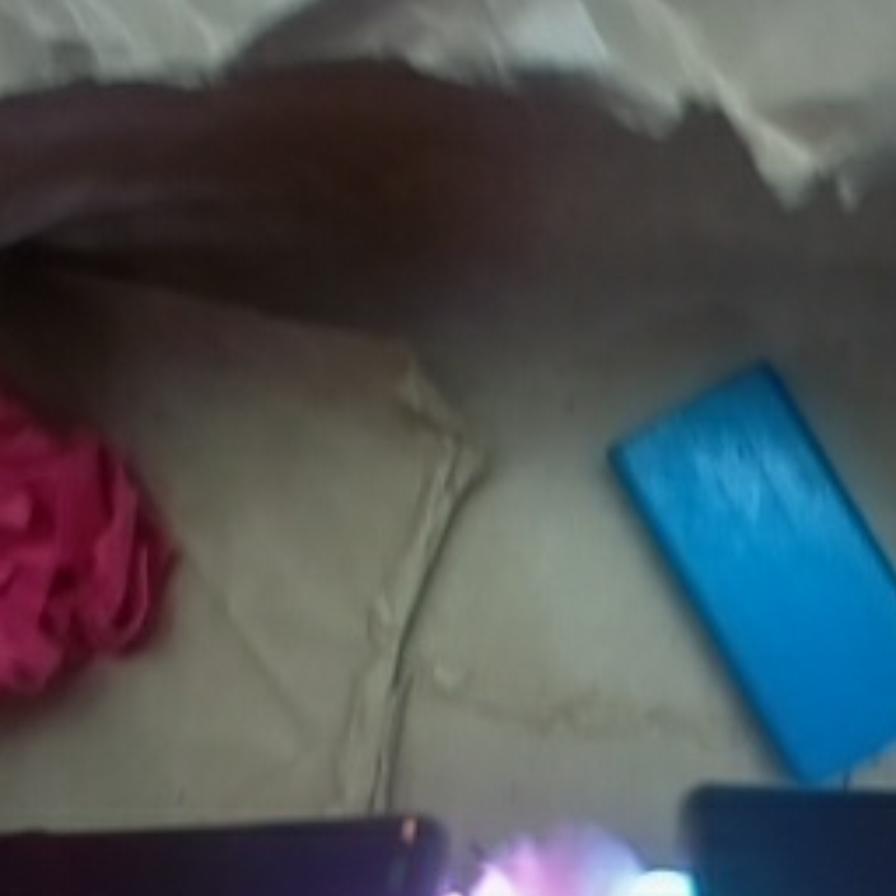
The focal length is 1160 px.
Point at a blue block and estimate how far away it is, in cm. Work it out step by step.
Pixel: (827, 645)
Edge pixels: (684, 407), (887, 746)
Span in the image = sqrt((887 - 684)**2 + (746 - 407)**2) = 395 px
Actual span ~ 5.8 cm
Distance = focal length * actual span / span in the image = 1160 * 5.8 / 395 = 17.0 cm
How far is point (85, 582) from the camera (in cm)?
17.9
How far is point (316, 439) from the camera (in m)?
0.191
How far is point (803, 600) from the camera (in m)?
0.171
